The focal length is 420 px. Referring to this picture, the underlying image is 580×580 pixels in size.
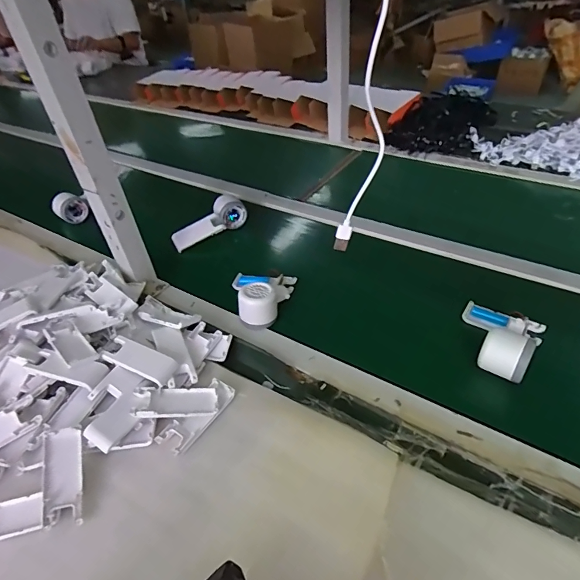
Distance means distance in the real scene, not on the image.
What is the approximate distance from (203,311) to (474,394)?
16.53 inches

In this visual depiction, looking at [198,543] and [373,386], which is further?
[373,386]

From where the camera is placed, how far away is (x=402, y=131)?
1.09 meters

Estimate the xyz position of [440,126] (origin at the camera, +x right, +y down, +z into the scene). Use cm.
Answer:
(40.0, -43.2, 110.0)

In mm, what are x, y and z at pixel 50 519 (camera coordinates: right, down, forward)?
(-247, 236, 427)

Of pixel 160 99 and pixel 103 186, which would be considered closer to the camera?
pixel 103 186

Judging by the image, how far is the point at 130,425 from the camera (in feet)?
1.62

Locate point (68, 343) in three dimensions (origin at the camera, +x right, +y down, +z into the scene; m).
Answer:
(-0.300, 0.073, 0.563)

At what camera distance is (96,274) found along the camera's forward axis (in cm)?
70.0

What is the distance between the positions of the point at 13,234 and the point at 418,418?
2.897ft

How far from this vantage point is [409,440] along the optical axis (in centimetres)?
48.3

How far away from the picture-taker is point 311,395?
54.1 cm

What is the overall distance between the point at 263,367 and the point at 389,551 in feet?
0.86

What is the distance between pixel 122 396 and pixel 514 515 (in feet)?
1.47

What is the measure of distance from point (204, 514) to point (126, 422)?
0.452 ft

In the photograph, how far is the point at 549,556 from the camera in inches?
14.83

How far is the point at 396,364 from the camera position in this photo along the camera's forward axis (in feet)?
1.91

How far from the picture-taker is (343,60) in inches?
39.73

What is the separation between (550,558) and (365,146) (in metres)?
0.96

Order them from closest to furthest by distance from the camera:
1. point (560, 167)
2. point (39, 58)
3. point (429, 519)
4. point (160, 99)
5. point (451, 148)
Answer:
point (429, 519) < point (39, 58) < point (560, 167) < point (451, 148) < point (160, 99)

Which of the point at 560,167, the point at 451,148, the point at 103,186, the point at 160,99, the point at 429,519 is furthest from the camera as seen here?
the point at 160,99

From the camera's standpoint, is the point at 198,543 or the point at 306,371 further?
the point at 306,371

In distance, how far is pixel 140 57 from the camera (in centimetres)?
244.2
